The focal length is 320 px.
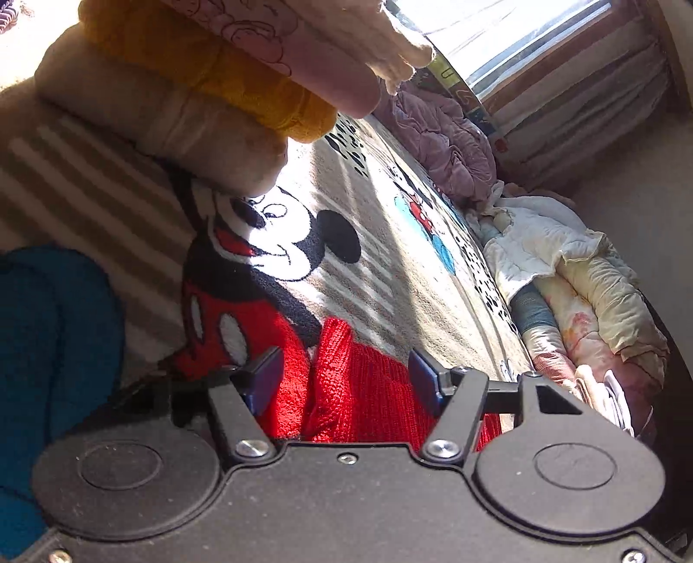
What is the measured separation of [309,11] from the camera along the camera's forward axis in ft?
0.43

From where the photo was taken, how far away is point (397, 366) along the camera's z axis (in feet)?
0.80

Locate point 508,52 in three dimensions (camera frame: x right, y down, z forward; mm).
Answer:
(839, -1187, 1225)

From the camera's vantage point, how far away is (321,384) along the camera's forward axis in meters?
0.17

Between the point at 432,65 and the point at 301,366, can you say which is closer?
the point at 301,366

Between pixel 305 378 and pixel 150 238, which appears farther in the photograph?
pixel 305 378

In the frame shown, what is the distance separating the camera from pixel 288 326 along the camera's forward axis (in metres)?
0.19

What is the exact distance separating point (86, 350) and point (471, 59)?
1.78 metres

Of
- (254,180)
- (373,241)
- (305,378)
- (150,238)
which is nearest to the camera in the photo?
(150,238)

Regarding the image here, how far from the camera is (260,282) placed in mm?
190

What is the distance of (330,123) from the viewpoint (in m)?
0.20

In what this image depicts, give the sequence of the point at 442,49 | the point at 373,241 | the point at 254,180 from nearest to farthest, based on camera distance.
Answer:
the point at 254,180 < the point at 373,241 < the point at 442,49

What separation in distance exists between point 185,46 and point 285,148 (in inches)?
4.13

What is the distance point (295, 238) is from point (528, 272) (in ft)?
2.89

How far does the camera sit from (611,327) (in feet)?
2.05

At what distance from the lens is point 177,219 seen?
16.5cm

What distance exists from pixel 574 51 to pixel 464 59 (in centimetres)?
67.8

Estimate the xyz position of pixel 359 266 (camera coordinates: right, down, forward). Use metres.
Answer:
(0.011, -0.011, 0.295)

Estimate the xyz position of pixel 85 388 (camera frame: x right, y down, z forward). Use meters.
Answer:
(-0.095, 0.040, 0.083)

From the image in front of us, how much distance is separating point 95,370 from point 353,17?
0.21 metres

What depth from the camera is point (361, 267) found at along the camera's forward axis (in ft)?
0.97

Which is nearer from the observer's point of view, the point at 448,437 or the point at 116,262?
the point at 448,437

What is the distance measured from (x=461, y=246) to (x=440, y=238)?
0.19 m
